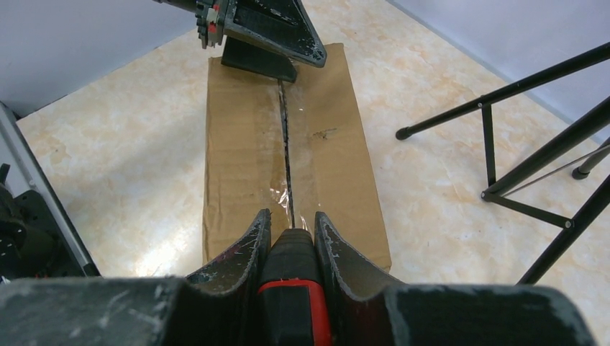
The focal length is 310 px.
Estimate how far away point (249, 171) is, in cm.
27.9
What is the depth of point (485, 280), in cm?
40.9
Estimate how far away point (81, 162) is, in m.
0.479
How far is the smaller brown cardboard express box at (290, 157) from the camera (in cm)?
28.3
